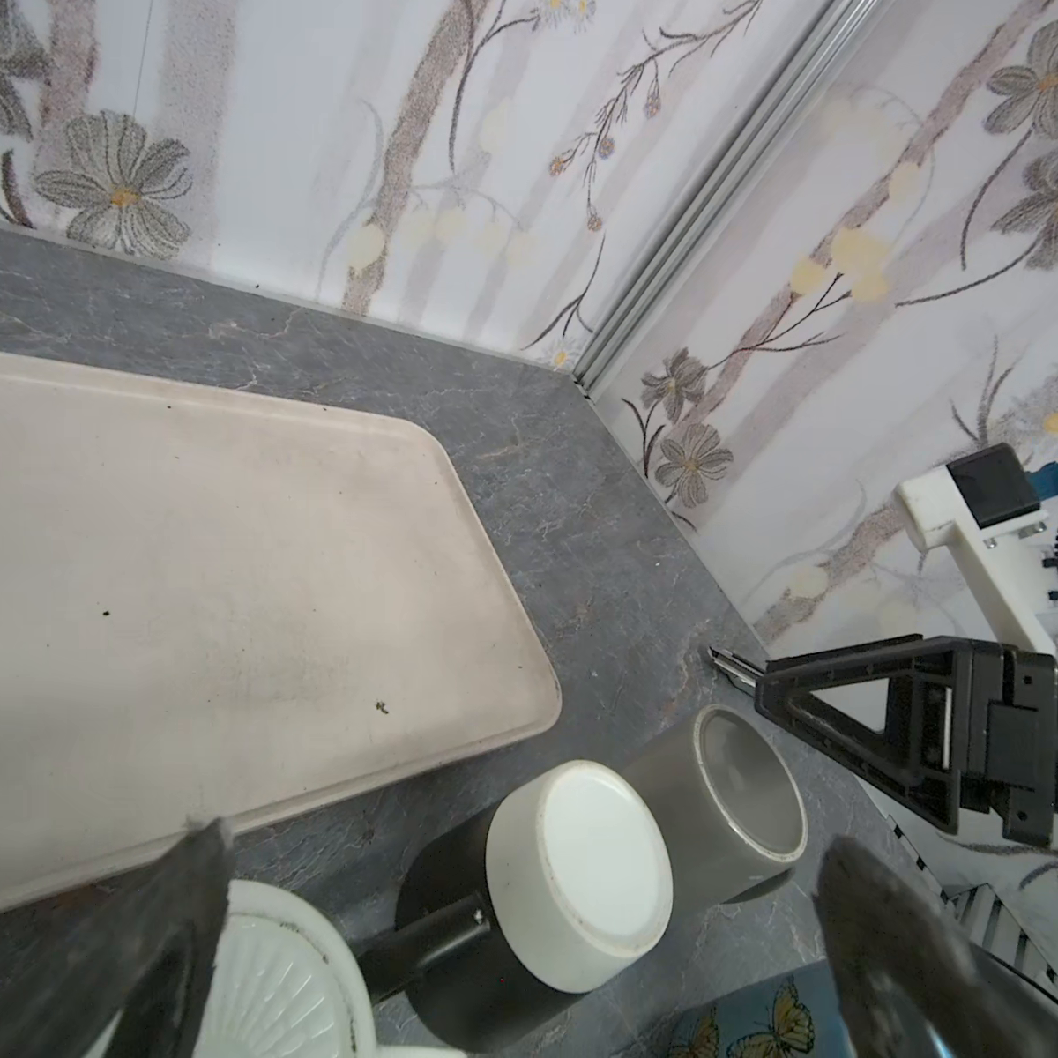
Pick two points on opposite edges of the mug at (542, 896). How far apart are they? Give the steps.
Physical span ≈ 10.8 cm
Edges: (389, 996), (655, 823)
Span in the image = √((655 - 389)² + (996 - 823)²) = 317 px
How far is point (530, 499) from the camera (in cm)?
56.2
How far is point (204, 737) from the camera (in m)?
0.269
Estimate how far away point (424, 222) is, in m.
0.612
